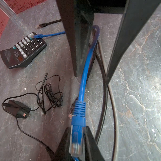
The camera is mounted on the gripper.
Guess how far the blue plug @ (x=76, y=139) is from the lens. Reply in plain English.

The camera is 0.081 m from the blue plug @ (x=76, y=139).

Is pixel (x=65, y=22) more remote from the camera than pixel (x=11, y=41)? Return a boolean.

False

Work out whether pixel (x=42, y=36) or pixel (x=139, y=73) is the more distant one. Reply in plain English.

Farther: pixel (x=42, y=36)

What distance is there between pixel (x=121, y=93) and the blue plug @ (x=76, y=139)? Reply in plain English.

The distance is about 0.140 m.

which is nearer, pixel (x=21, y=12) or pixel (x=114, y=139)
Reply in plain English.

Looks like pixel (x=114, y=139).

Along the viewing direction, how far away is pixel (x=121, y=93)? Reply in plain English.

Maybe 0.188 m.

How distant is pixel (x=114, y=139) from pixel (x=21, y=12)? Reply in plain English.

Close to 0.701 m.

